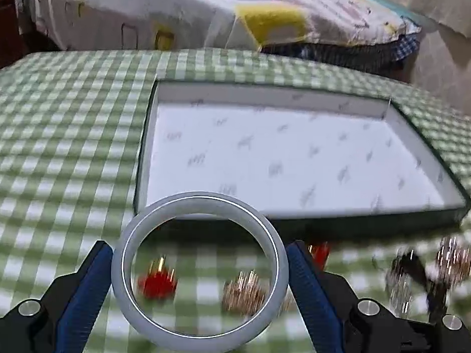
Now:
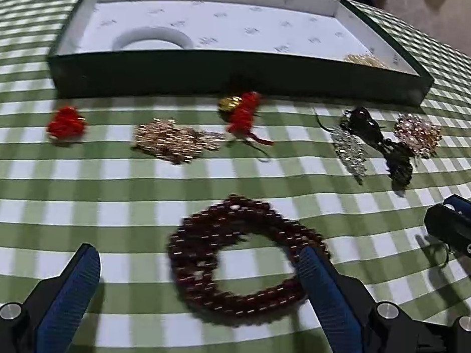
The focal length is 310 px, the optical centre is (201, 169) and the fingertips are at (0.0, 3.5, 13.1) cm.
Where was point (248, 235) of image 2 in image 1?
out of view
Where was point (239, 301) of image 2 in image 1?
out of view
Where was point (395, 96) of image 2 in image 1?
[439, 223]
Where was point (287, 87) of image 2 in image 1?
[351, 233]
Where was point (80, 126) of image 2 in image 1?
[173, 285]
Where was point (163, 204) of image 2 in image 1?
out of view
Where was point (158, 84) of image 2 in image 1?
[240, 236]
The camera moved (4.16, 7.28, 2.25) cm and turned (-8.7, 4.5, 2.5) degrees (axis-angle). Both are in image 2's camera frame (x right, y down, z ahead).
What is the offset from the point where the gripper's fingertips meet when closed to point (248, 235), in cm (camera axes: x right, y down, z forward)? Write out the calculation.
In image 1: out of view, so can't triangulate
Estimated depth ≈ 14.7 cm
Right of the camera = (x − centre x) × depth ÷ focal length = (248 − 201) × 14.7 ÷ 310 = 2.2 cm
Down from the camera = (y − centre y) × depth ÷ focal length = (235 − 169) × 14.7 ÷ 310 = 3.1 cm
Offset = (right, down, depth) − fingertips = (2.2, 3.1, 14.7) − (0.0, 3.5, 13.1) = (2.2, -0.4, 1.6) cm
If I closed now, would that point be between the fingertips? no
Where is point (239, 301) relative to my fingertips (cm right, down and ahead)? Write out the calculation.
In image 1: out of view, so can't triangulate
Estimated depth ≈ 11.8 cm
Right of the camera ≈ 1.6 cm
Down from the camera ≈ 5.4 cm
Offset = (right, down, depth) − fingertips = (1.6, 5.4, 11.8) − (0.0, 3.5, 13.1) = (1.6, 1.9, -1.3) cm
If I closed now, would that point be between the fingertips? maybe
